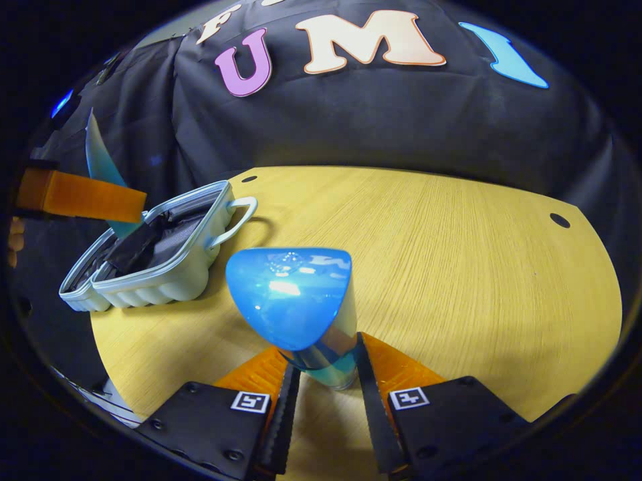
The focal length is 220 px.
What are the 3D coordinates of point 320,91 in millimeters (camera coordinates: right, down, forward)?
(-6, -472, 464)

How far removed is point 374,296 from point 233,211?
0.330 meters

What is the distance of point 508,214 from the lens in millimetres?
283

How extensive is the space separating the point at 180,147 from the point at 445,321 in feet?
4.419

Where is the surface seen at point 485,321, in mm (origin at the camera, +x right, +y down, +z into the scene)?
(159, 88, 149)

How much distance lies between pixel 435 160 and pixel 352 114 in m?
0.256

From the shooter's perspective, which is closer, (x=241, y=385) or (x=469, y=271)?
(x=241, y=385)

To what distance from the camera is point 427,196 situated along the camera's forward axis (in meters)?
0.379

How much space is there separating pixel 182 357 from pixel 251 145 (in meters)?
0.822

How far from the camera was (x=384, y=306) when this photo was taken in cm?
19.9

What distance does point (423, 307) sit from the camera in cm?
18.6

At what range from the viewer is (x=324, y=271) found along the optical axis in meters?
0.067

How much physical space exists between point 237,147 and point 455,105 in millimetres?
813

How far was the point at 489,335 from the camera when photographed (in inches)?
5.31

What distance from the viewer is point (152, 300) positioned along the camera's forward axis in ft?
0.738

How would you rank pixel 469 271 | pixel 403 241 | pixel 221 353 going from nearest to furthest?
1. pixel 221 353
2. pixel 469 271
3. pixel 403 241

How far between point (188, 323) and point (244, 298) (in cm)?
23.1

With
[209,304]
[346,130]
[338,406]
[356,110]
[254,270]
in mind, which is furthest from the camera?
[346,130]

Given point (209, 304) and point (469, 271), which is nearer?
point (469, 271)

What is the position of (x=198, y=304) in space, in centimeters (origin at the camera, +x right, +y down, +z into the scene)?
(-16.5, 9.6, 24.3)

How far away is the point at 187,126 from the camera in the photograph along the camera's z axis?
0.832 metres

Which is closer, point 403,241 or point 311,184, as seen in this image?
point 403,241

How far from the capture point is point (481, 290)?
0.593ft
